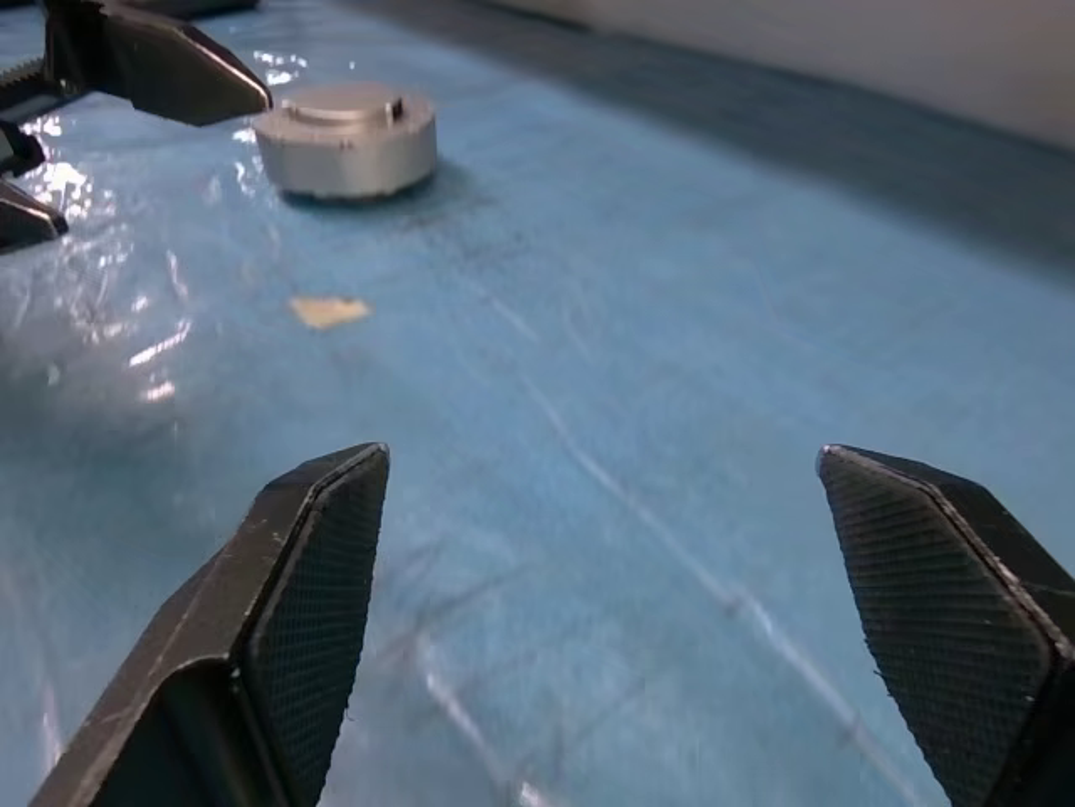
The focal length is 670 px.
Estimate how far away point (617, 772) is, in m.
0.139
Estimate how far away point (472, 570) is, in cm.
17.5
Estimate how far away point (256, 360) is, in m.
0.241
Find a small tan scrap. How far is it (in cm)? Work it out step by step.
Position in the image: (326, 310)
Edges: (294, 313), (370, 313)
Size in the image = 370 - 294 = 76 px
Actual size: about 3.0 cm
Distance from the camera = focal length * actual size / size in the image = 670 * 3.0 / 76 = 26.4 cm
